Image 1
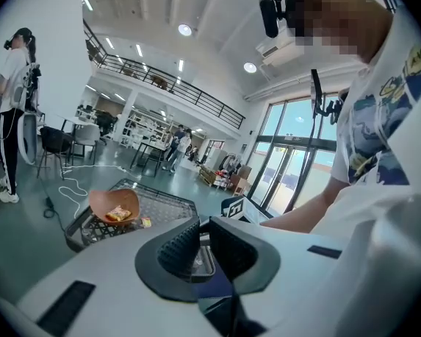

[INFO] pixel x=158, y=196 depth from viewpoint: 0.78 meters
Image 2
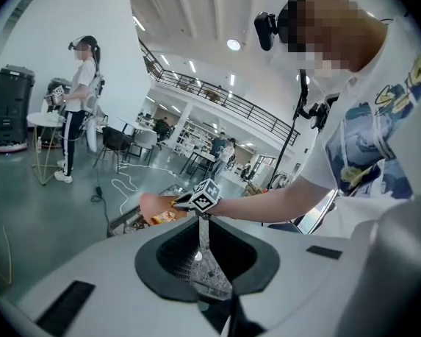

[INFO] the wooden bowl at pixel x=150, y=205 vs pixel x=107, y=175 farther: pixel x=107, y=175
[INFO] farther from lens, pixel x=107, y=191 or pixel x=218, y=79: pixel x=218, y=79
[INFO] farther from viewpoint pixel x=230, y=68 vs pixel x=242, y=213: pixel x=230, y=68
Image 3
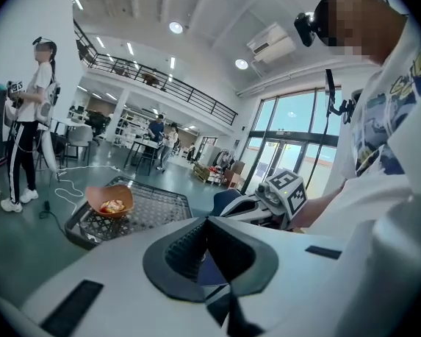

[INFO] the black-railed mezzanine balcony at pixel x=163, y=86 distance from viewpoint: 3.92 meters
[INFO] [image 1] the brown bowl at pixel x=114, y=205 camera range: 0.44 meters
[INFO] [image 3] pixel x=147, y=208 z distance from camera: 0.61 meters
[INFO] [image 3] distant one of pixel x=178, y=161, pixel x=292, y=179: pixel x=178, y=161
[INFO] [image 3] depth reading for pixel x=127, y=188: 0.53 meters
